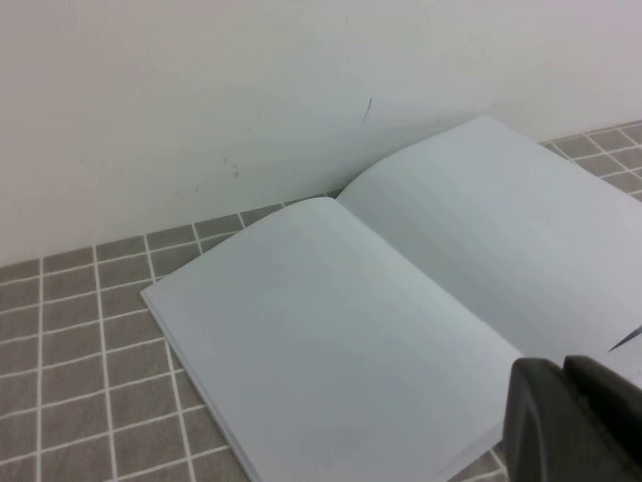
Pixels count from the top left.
### what depth is the spot at pixel (502, 444) at
~41.1 centimeters

### I want to know how far the spot at pixel (502, 444) is from the spot at pixel (153, 38).
~39.3 centimeters

### The spot at pixel (134, 63) and the spot at pixel (266, 459): which of them is farther from the lens?
the spot at pixel (134, 63)

### How far does the spot at pixel (375, 126) lie from the point of view of this shot?
~62.2 centimeters

### How far does the spot at pixel (87, 110) lie from the point of view of this shot?
~49.2 centimeters

### Tell me the distance from the viewpoint to the spot at pixel (153, 38).
~47.4 centimeters

### the spot at pixel (501, 267) further than 80 centimeters from cam
no

